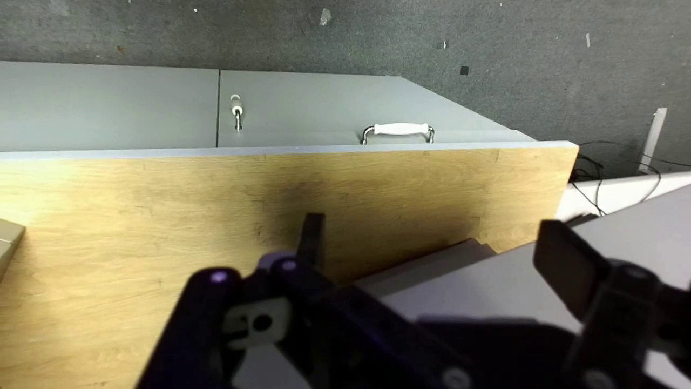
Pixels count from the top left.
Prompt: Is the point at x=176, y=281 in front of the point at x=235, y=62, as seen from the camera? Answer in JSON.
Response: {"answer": true}

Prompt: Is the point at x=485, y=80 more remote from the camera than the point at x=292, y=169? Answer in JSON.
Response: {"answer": true}

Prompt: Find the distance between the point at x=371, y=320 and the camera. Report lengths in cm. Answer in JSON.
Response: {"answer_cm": 9.0}

